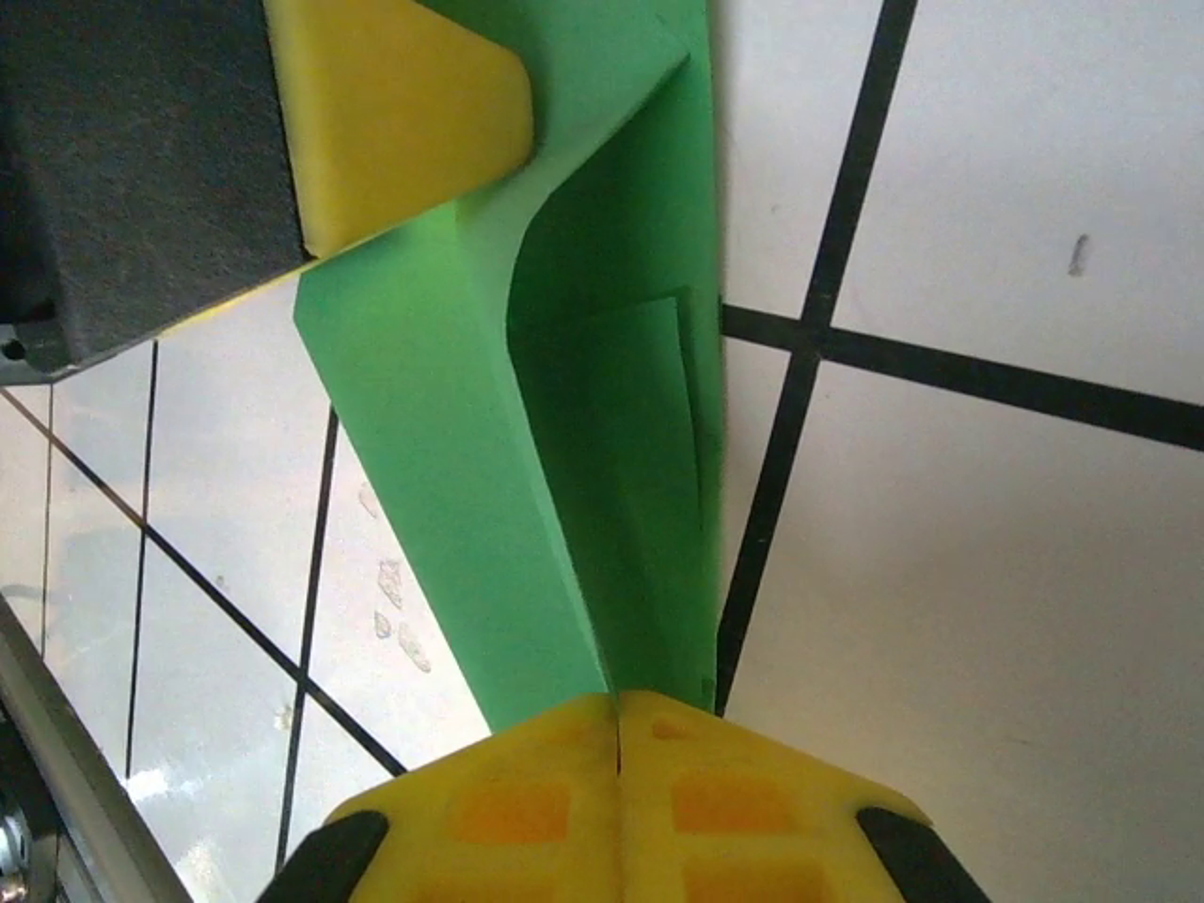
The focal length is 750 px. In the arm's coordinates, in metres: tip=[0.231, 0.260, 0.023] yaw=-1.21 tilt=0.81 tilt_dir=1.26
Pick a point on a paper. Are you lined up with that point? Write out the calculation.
Paper: at (563, 412)
Going straight down, the gripper lands at: (680, 705)
Offset right in the picture ≈ -0.013 m
Offset up in the picture ≈ 0.041 m
Picture right, in the arm's axes = (cos(yaw), sin(yaw)) = (cos(-1.21), sin(-1.21)) = (0.353, -0.936)
Picture up, in the arm's axes = (-sin(yaw), cos(yaw)) = (0.936, 0.353)
Move = offset right × picture right + offset up × picture up = -0.013 × (0.353, -0.936) + 0.041 × (0.936, 0.353) = (0.034, 0.027) m
Goal = tip + move = (0.231, 0.260) + (0.034, 0.027) = (0.265, 0.287) m
Distance to move = √(0.034² + 0.027²) = 0.043 m
Lined up (within 0.02 m)? 0.043 ≥ 0.02, so no
